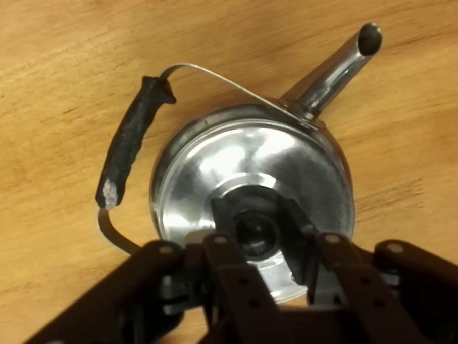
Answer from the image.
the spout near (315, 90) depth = 174 millimeters
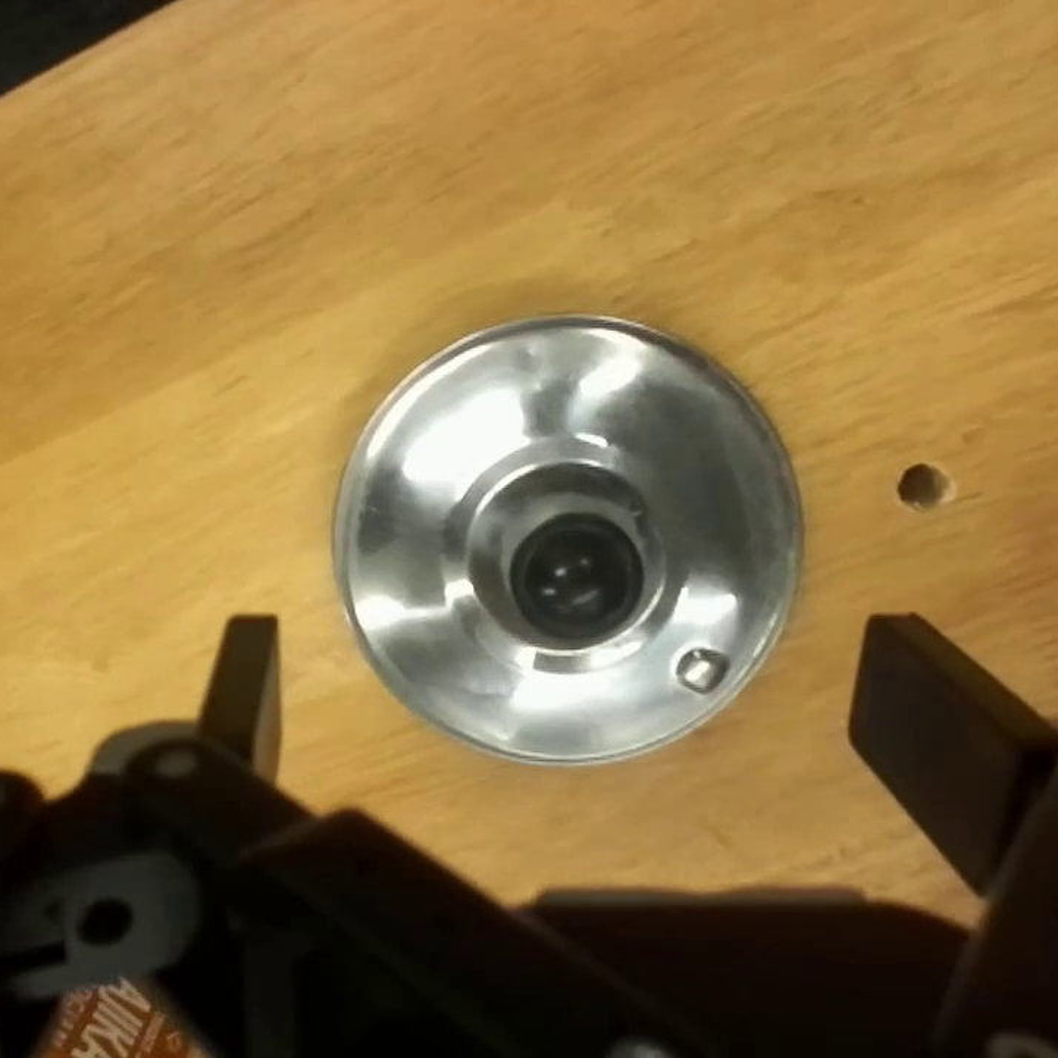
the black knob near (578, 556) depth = 203 millimeters
